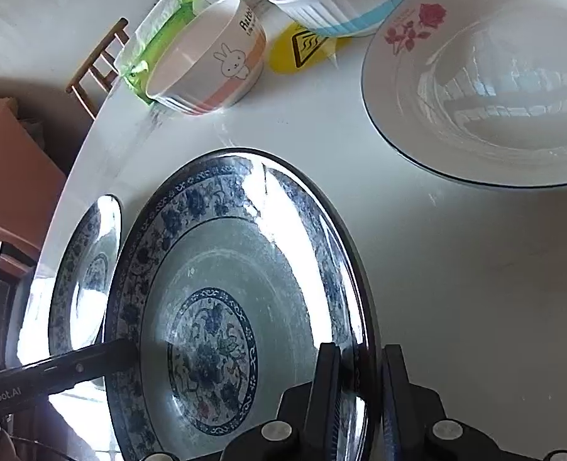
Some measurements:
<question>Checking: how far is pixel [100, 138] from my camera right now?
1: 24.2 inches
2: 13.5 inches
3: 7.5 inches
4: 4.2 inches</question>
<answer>1</answer>
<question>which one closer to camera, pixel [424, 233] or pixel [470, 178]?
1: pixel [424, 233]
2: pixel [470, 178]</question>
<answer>2</answer>
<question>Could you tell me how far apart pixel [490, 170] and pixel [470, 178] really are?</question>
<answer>0.6 inches</answer>
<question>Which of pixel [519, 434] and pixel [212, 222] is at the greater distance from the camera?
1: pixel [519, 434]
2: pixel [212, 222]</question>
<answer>2</answer>
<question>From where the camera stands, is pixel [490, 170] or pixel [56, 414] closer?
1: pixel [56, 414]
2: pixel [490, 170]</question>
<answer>2</answer>
